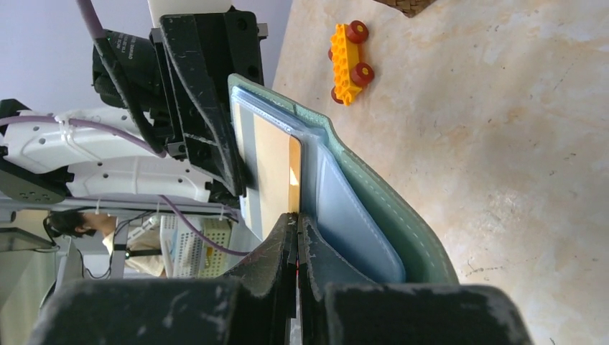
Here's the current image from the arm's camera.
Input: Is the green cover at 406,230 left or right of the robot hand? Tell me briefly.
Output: Compared with the jaws, the green cover at 406,230 is off to the right.
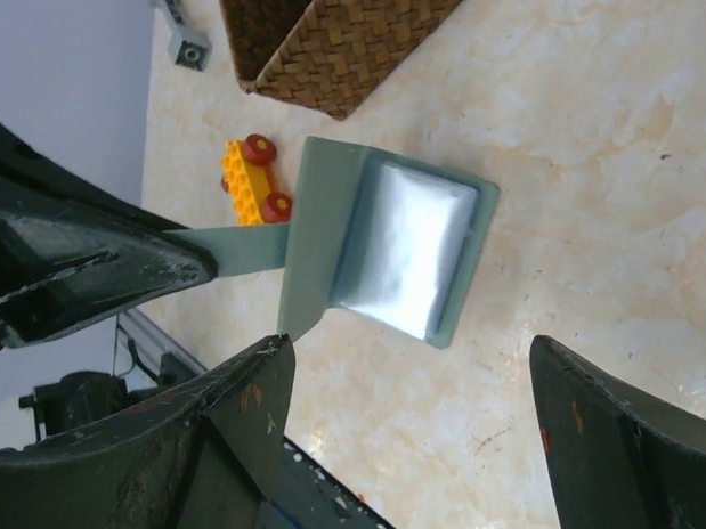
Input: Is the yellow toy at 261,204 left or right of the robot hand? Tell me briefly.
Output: Compared with the jaws, the yellow toy at 261,204 is off to the left.
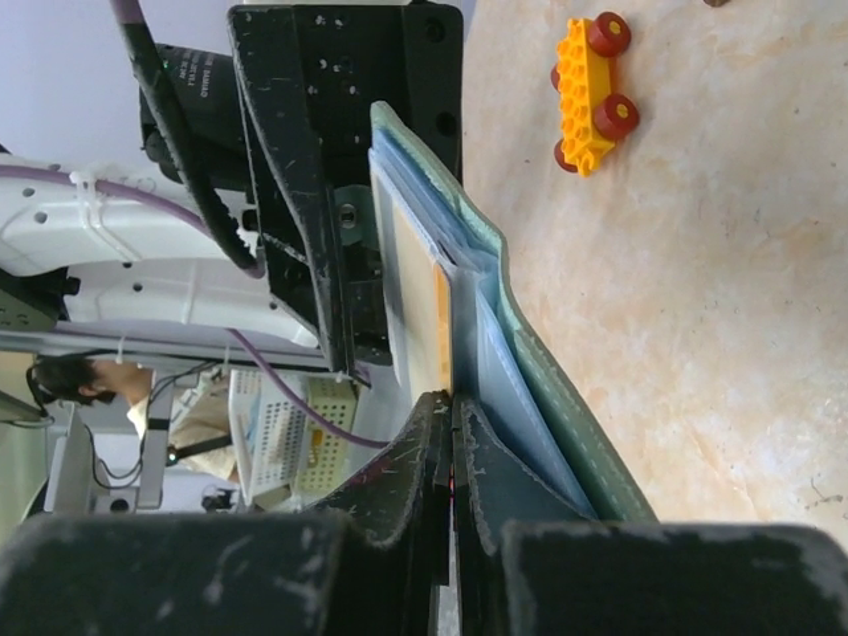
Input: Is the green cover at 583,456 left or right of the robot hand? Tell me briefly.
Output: Compared with the jaws, the green cover at 583,456 is off to the right.
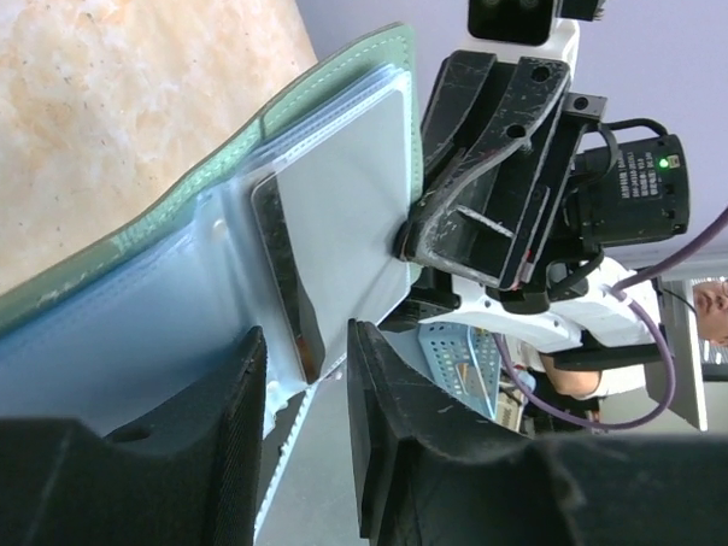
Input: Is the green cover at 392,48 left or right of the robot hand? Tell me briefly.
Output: Compared with the jaws, the green cover at 392,48 is off to the right.
